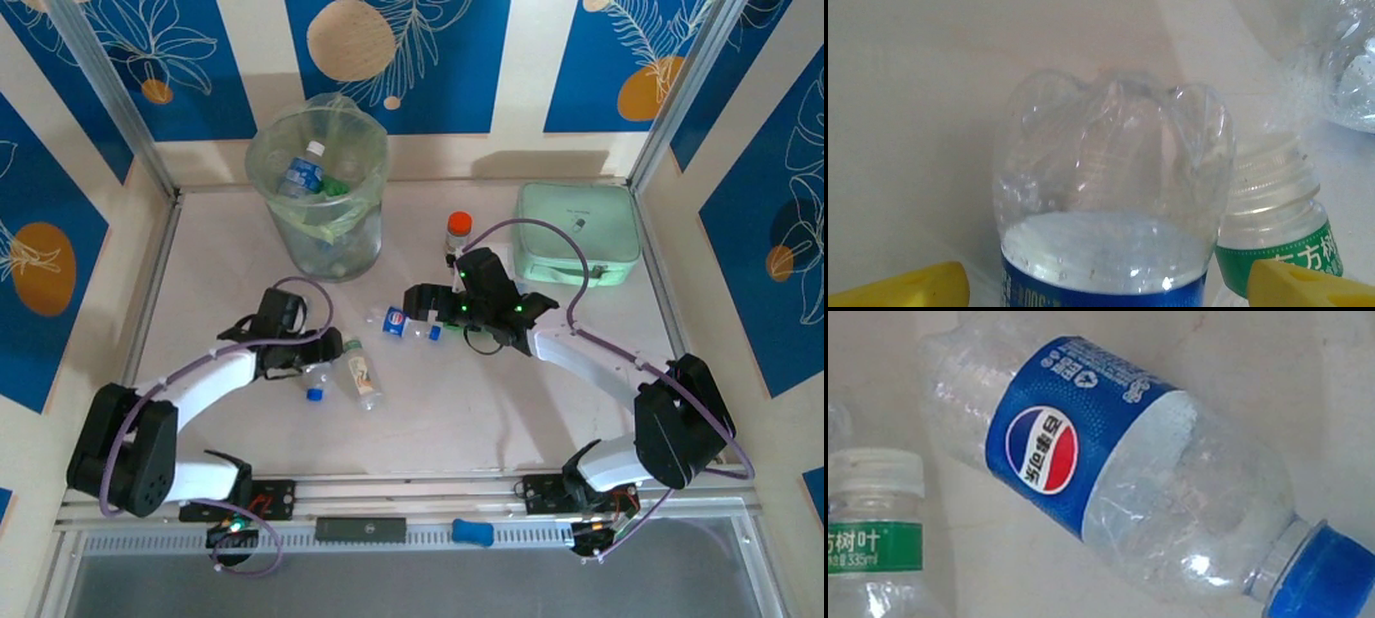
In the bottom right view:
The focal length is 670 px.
Please tell me how long the blue-capped Pepsi bottle at (1138, 488) is. Answer: approximately 152 mm
Tell me if the blue-capped Pepsi bottle at (1138, 488) would slide into a 30 mm opening without touching the sides. (Y/N) Answer: N
What distance is the blue-capped Pepsi bottle at (1138, 488) from the camera at? Answer: approximately 184 mm
